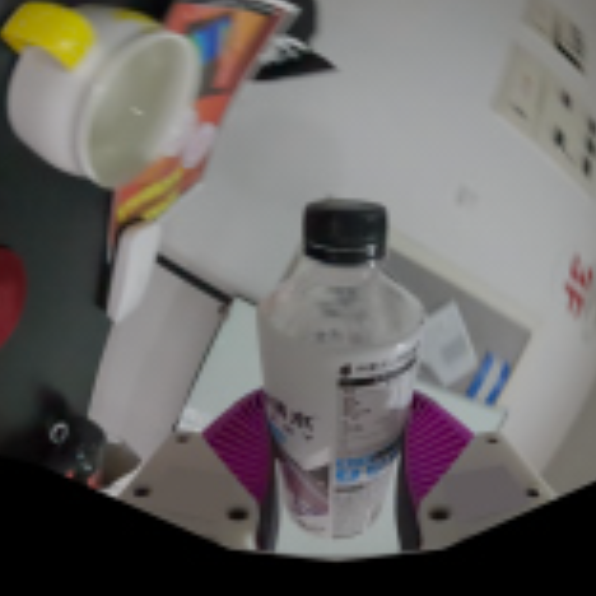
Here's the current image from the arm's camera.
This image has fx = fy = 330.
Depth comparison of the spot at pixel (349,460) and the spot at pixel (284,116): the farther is the spot at pixel (284,116).
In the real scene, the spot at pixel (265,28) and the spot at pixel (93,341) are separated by 44.2 cm, point to point.
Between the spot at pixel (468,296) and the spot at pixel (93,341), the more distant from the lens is the spot at pixel (468,296).
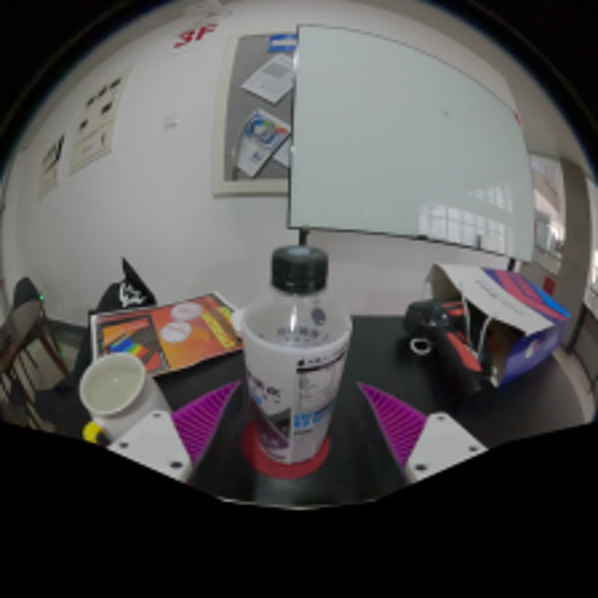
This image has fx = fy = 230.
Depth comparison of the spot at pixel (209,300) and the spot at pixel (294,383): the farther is the spot at pixel (209,300).
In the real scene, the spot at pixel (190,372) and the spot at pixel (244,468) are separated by 16.0 cm, point to point.
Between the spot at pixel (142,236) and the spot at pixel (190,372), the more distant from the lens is the spot at pixel (142,236).
